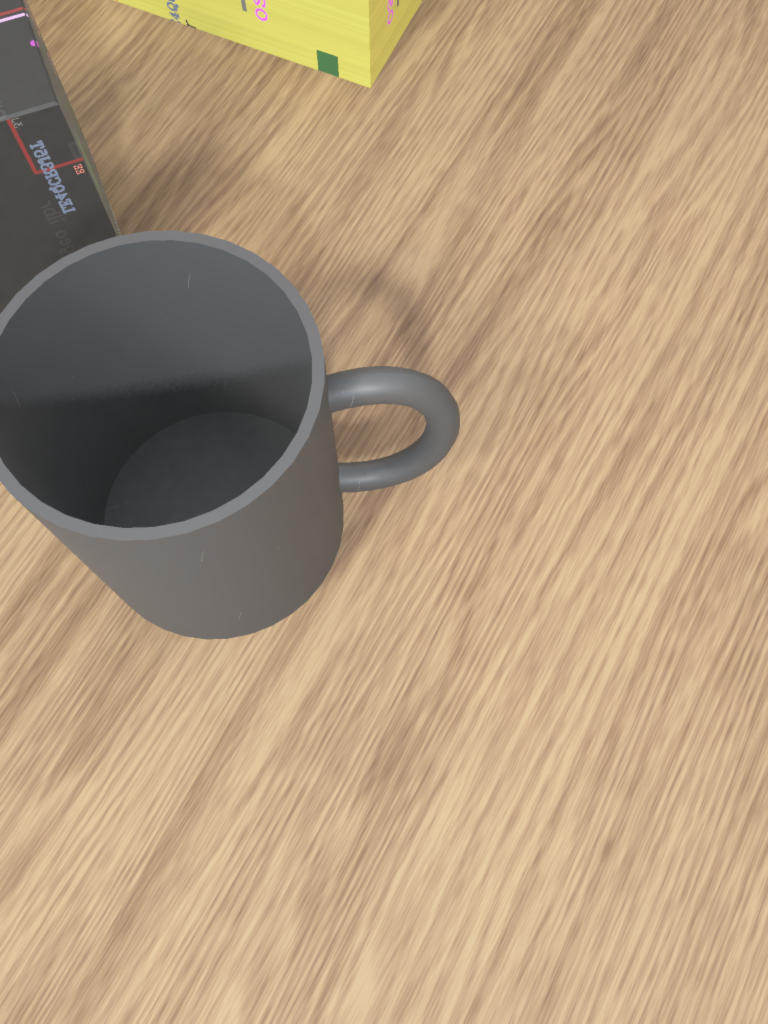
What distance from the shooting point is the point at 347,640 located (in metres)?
0.292

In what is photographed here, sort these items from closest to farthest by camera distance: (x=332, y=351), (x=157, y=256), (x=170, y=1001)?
1. (x=157, y=256)
2. (x=170, y=1001)
3. (x=332, y=351)

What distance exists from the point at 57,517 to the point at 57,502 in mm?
54

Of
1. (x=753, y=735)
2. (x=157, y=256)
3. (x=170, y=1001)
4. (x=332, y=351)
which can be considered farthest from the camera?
(x=332, y=351)

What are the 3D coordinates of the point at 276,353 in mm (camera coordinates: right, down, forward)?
(-32, -47, 264)

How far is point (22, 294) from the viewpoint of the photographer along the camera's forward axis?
22.2 cm

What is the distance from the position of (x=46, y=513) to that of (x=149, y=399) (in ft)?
0.330

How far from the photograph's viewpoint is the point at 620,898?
264 millimetres

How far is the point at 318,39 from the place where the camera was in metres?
0.364

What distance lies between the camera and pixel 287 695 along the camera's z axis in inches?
11.24

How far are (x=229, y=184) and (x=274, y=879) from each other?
26.1 centimetres

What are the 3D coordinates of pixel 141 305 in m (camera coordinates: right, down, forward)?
(-0.069, -0.058, 0.252)

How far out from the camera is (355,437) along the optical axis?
31.8 cm

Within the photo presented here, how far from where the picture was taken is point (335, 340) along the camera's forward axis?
33.2cm

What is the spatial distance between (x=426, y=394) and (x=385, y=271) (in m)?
0.126

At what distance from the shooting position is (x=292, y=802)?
0.899 ft

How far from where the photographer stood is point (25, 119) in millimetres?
258

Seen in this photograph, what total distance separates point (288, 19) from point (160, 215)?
3.80 inches

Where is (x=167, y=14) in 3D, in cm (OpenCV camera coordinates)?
(-9.4, -21.7, 38.7)

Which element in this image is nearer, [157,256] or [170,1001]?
[157,256]

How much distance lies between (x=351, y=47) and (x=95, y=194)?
0.444ft
